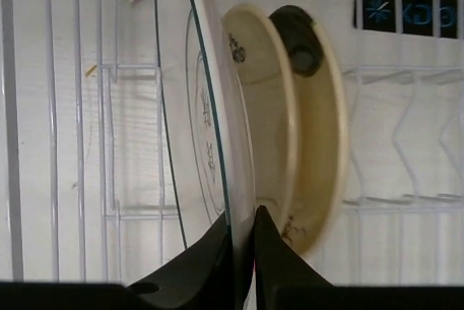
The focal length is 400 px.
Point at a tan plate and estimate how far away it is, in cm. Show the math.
Position in the image: (315, 65)
Edge pixels: (306, 12), (319, 243)
Size in pixels = √((319 − 306)² + (243 − 12)²) = 231 px
Actual size ≈ 11.2 cm
Distance = focal length × actual size / size in pixels = 400 × 11.2 / 231 = 19.4 cm
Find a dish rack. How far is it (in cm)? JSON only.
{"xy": [429, 94], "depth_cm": 32.4}
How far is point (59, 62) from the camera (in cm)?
30.5
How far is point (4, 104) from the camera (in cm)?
30.5
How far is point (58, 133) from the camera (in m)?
0.308
